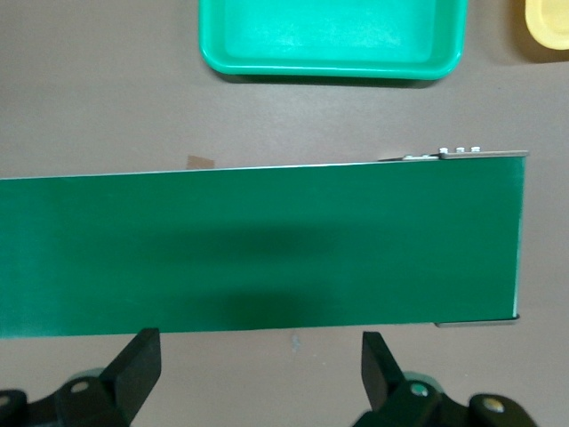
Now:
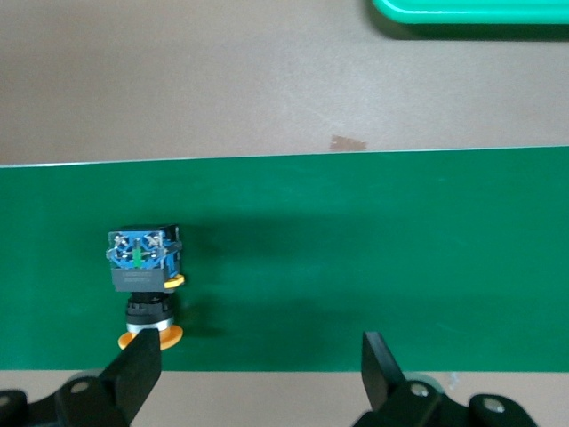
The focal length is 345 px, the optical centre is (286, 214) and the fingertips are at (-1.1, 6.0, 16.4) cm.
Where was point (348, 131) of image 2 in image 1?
[199, 152]
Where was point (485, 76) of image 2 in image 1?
[299, 111]
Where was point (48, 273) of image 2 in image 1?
out of view
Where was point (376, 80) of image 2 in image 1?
[218, 113]
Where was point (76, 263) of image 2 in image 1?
out of view
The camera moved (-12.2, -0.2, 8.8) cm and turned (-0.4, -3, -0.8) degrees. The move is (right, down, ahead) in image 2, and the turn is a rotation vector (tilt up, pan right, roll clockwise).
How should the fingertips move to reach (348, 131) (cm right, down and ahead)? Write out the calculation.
In image 1: (199, 152)
Lens distortion: small
With the camera's turn undone = (199, 152) rotated by (0.4, 3, 0.8) degrees = (219, 149)
Shift in x = 219 - 348 = -129 px
Pixels from centre = 219 - 286 = -67 px
Depth = (focal length × move right - pixels from centre × move ahead) / shift = (345 × (-12.2) - (-67) × 8.8) / (-129) = (-4209 - (-589.6)) / (-129) = -3619.4 / (-129) = 28.1 cm
Right of the camera = (x - centre x) × depth / focal length = (348 - 286) × 28.1 / 345 = 5.0 cm
Down from the camera = (y - centre y) × depth / focal length = (131 - 214) × 28.1 / 345 = -6.8 cm
Offset = (right, down, depth) - fingertips = (5.0, -6.8, 28.1) - (-1.1, 6.0, 16.4) = (6.1, -12.8, 11.7) cm
Between the fingers? no
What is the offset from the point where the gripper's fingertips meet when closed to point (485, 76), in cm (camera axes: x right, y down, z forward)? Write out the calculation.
In image 1: (299, 111)
Lens distortion: small
With the camera's turn undone = (299, 111) rotated by (0.4, 3, 0.8) degrees = (319, 108)
Shift in x = 319 - 485 = -166 px
Pixels from centre = 319 - 286 = 33 px
Depth = (focal length × move right - pixels from centre × move ahead) / shift = (345 × (-12.2) - 33 × 8.8) / (-166) = (-4209 - 290.4) / (-166) = -4499.4 / (-166) = 27.1 cm
Right of the camera ≈ 15.8 cm
Down from the camera ≈ -11.0 cm
Offset = (right, down, depth) - fingertips = (15.8, -11.0, 27.1) - (-1.1, 6.0, 16.4) = (16.9, -17.0, 10.7) cm
Between the fingers? no
